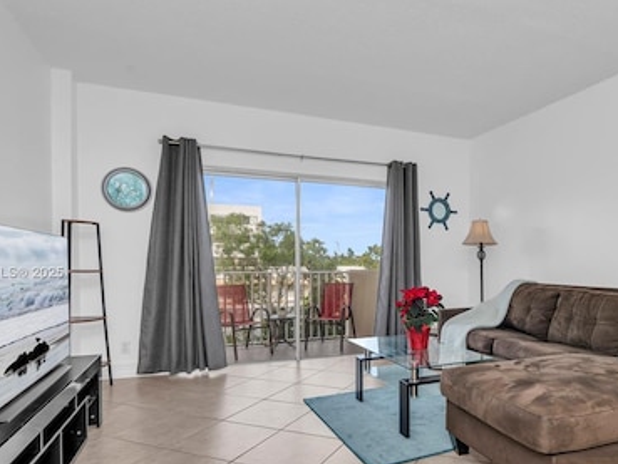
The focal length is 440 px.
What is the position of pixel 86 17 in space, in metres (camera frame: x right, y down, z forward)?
(-1.34, -1.31, 3.19)

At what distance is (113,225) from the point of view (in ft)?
14.1

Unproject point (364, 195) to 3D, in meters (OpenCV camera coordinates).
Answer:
(0.67, -0.41, 5.15)

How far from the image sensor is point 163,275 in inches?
166

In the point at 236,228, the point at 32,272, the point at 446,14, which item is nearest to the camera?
the point at 32,272

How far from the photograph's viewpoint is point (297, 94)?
4.20 meters

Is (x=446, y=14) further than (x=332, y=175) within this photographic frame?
No

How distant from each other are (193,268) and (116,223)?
0.76 m

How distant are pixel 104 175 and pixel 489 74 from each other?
3.39 meters

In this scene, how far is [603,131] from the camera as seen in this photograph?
3.46 metres

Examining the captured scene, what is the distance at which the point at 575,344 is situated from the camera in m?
2.97

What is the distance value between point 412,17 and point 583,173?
6.93 feet

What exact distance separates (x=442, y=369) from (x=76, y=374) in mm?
2056

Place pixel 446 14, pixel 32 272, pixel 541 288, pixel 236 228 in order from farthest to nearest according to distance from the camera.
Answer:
1. pixel 236 228
2. pixel 541 288
3. pixel 446 14
4. pixel 32 272

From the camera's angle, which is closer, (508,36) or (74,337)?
(508,36)

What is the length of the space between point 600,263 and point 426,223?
2.09 m

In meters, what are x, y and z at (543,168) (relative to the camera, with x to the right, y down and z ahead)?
(2.33, -0.63, 4.13)

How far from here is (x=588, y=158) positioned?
142 inches

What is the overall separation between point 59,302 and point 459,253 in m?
4.08

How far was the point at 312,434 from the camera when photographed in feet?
8.48

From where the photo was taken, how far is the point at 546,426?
1.48 metres

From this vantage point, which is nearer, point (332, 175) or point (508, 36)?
point (508, 36)

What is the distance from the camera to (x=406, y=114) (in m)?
4.59
